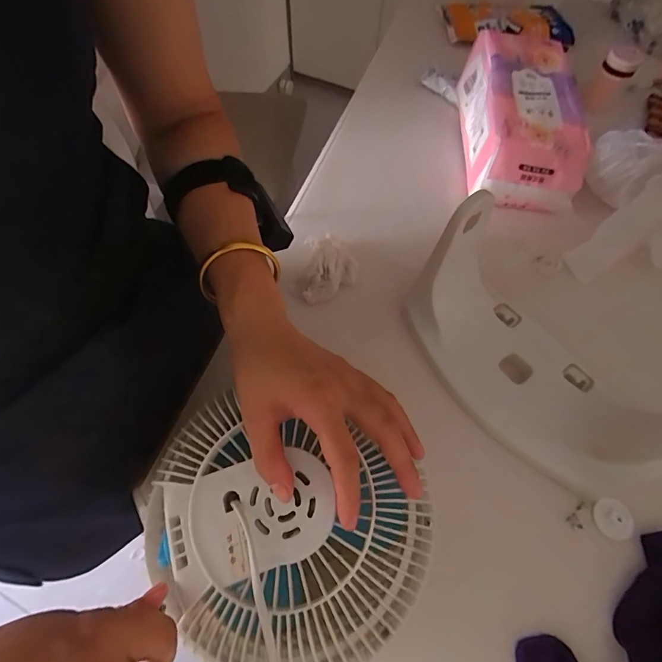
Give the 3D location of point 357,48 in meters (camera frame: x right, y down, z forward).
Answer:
(0.112, -1.186, 1.631)

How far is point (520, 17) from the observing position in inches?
30.37

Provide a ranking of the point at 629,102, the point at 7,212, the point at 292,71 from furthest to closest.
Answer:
the point at 292,71 → the point at 629,102 → the point at 7,212

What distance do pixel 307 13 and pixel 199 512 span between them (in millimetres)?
2117

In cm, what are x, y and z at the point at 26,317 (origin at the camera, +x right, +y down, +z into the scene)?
(-18.7, -0.8, 23.8)

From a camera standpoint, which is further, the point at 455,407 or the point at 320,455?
the point at 455,407

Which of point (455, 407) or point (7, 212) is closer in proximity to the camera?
point (7, 212)

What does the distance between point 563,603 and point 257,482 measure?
295mm

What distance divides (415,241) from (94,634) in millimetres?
597

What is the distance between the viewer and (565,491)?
372 millimetres

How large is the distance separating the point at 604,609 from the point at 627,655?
3.1 cm

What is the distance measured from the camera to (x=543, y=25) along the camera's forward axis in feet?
2.437

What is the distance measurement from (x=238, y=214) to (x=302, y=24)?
6.276 ft

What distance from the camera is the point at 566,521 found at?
360 mm

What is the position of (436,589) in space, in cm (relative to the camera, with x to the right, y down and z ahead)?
(9.7, 23.7, 35.2)

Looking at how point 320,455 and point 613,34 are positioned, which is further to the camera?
point 613,34

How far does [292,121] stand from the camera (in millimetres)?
1883

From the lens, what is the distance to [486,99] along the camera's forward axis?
535 mm

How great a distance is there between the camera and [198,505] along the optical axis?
0.244 m

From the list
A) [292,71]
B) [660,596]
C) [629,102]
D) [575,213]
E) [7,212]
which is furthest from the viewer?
[292,71]

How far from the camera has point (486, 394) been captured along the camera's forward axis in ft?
1.331

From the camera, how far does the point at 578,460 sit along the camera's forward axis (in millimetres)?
355

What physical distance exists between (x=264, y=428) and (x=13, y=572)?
34.5 cm
